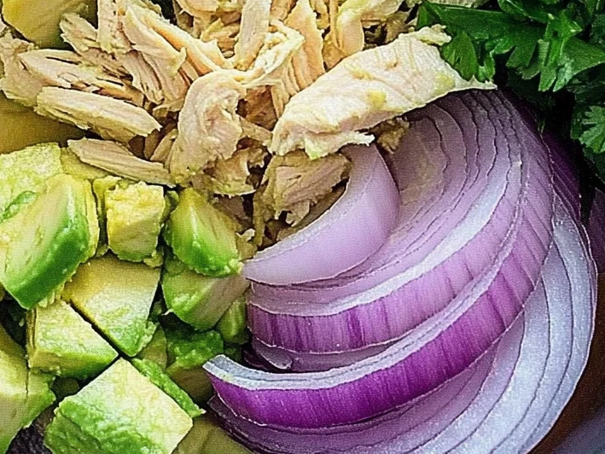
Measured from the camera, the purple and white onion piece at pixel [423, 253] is 36.1cm away.
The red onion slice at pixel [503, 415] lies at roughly 36.1cm from the camera.
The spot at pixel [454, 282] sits 35.7cm from the camera.
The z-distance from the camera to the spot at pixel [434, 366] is 35.7cm.
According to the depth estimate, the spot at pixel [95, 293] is 36.0cm from the camera.
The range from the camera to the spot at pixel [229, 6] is 36.9cm.
